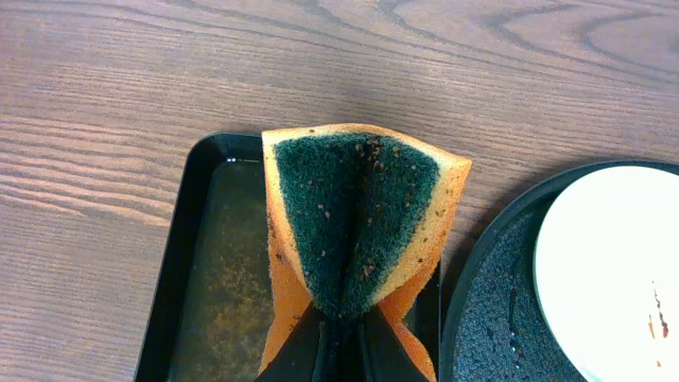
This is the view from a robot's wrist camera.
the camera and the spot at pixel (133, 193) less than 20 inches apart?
Yes
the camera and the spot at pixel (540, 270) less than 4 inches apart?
No
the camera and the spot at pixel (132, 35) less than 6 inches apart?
No
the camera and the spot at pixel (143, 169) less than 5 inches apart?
No
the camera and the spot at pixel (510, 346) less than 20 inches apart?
Yes
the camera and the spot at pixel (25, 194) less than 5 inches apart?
No
